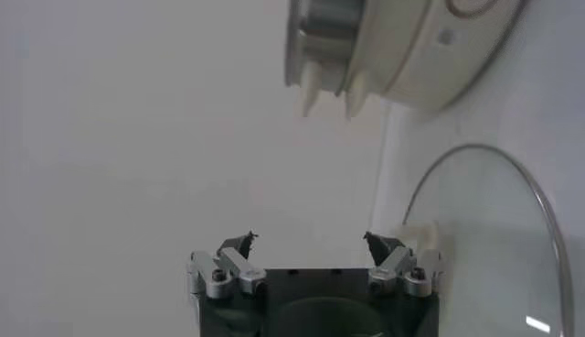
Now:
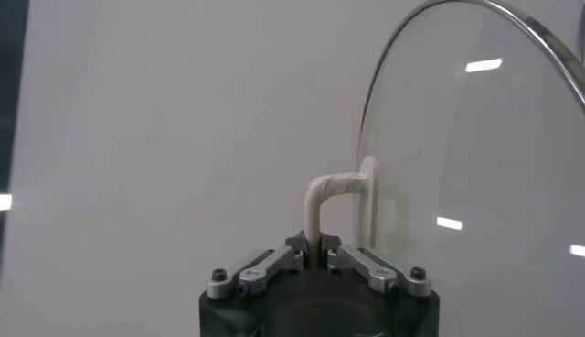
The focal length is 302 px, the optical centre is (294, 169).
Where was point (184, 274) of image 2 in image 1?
[11, 218]
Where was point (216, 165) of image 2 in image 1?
[54, 116]
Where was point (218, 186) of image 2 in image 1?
[55, 134]
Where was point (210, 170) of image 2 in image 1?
[48, 121]
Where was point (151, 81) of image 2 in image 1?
out of view
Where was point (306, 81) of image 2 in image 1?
[143, 51]
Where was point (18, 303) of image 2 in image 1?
out of view
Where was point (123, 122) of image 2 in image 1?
out of view
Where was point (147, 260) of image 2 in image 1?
out of view
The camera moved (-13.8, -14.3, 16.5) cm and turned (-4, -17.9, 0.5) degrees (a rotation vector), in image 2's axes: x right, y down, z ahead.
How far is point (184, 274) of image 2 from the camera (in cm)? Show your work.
Match in image 1: (11, 218)
Lens distortion: small
With the camera's turn undone = (11, 218) rotated by (4, 17.9, -0.5) degrees = (153, 191)
Disparity in y = 191 - 274 = -83 px
Pixels from centre = 191 - 169 = 22 px
Depth = (focal length × move down - pixels from centre × move ahead) / disparity = (302 × (-14.3) - 22 × 16.5) / (-83) = (-4318.6 - 363) / (-83) = -4681.6 / (-83) = 56.4 cm
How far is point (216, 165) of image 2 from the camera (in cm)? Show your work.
Match in image 1: (54, 116)
Lens distortion: small
With the camera's turn undone = (54, 116) rotated by (4, 17.9, -0.5) degrees = (178, 106)
Disparity in y = 106 - 165 = -59 px
Pixels from centre = 106 - 169 = -63 px
Depth = (focal length × move down - pixels from centre × move ahead) / disparity = (302 × (-14.3) - (-63) × 16.5) / (-59) = (-4318.6 - (-1039.5)) / (-59) = -3279.1 / (-59) = 55.6 cm
